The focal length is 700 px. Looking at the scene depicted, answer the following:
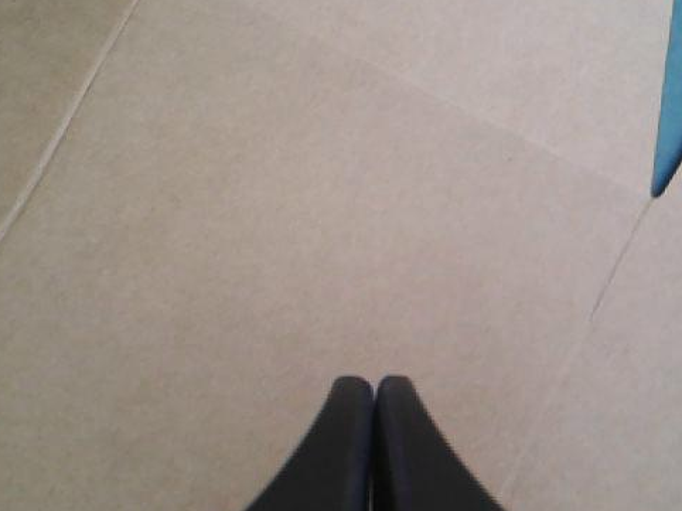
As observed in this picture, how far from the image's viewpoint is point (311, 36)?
24.1cm

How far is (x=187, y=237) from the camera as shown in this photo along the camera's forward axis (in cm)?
23.7

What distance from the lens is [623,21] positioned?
23.1 centimetres

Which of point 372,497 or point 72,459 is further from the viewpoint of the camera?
point 72,459

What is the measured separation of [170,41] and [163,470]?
0.144 metres

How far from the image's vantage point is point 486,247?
227 mm

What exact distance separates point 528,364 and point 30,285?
166mm

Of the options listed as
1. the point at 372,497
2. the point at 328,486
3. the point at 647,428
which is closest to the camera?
the point at 328,486

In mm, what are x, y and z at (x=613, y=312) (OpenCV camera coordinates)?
(86, 18, 220)

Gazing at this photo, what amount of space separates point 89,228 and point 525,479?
6.44 inches

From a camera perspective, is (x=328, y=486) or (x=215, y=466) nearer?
(x=328, y=486)

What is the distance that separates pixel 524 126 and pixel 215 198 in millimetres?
106

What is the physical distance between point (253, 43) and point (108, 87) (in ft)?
0.173

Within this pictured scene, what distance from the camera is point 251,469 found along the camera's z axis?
225 mm

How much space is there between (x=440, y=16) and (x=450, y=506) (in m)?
0.194

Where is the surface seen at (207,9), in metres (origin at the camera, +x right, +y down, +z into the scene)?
(-0.047, -0.086, 0.246)

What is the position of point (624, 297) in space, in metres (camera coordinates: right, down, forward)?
(0.090, 0.013, 0.220)

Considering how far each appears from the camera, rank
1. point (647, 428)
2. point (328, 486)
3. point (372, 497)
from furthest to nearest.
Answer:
point (647, 428)
point (372, 497)
point (328, 486)

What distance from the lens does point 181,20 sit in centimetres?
24.7

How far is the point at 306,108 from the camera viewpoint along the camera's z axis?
238 millimetres

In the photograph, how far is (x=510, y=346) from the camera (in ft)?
0.729

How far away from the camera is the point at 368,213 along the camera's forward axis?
232 mm

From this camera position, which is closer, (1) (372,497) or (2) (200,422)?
(1) (372,497)
